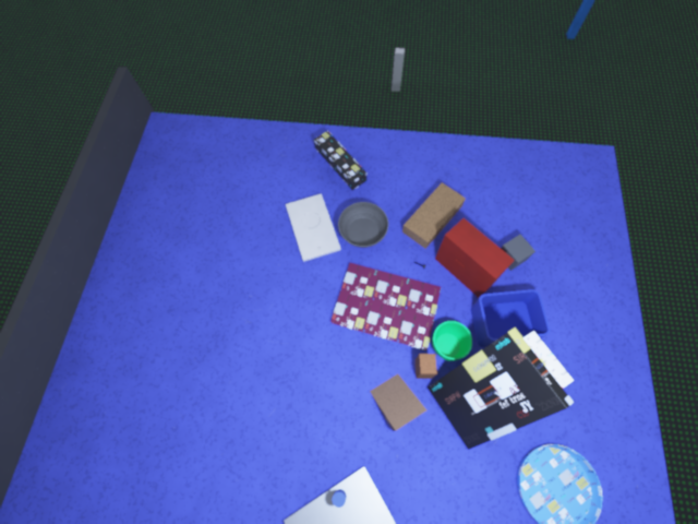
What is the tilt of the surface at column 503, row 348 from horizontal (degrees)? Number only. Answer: 61
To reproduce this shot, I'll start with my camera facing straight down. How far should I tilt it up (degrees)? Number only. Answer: 23
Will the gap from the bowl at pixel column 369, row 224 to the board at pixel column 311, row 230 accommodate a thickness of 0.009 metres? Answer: Yes
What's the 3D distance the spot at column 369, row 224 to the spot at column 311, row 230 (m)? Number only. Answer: 0.124
